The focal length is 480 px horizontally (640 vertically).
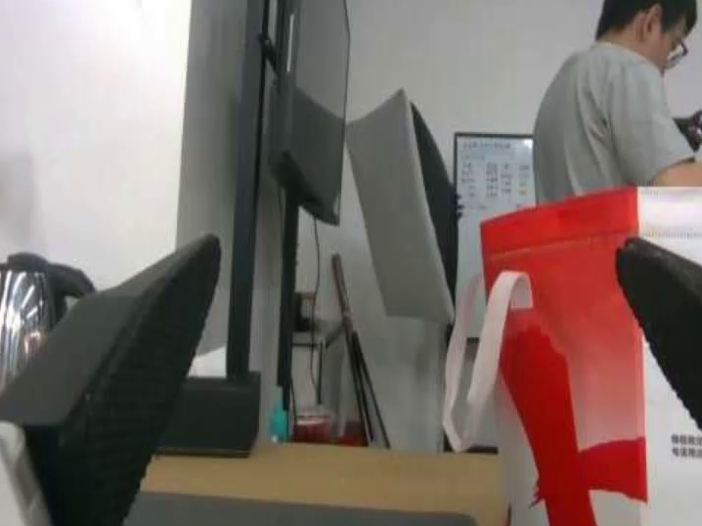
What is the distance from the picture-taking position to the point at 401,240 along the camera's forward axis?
195.0cm

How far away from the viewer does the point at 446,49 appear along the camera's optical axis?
10.526 feet

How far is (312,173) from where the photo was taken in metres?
1.114

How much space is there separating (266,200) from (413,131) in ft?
1.895

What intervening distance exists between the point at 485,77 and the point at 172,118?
2.683m

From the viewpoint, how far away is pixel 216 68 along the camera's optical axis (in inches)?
42.09

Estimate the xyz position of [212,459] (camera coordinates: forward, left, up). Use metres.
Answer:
(0.779, 0.220, -0.237)

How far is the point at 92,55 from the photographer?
3.042 feet

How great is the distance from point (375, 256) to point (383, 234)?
13.5 centimetres

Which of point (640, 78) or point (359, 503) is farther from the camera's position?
point (640, 78)

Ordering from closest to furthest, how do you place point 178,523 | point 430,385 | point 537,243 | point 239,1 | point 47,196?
point 537,243
point 178,523
point 47,196
point 239,1
point 430,385

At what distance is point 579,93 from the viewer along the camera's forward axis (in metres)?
1.106

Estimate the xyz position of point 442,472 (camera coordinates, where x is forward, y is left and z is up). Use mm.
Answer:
(798, -158, -267)

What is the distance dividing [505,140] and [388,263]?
1.165m

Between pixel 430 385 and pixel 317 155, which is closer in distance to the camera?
pixel 317 155

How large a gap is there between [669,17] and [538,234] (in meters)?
1.171

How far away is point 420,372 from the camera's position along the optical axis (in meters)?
3.159

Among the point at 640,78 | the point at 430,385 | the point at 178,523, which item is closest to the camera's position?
the point at 178,523

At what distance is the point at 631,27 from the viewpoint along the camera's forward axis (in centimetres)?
120.1

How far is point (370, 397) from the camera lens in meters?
3.145

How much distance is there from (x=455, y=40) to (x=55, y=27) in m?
2.740

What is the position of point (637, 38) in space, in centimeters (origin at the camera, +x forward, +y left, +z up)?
(119.6, -76.6, 44.9)

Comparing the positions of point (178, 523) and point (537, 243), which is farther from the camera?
point (178, 523)
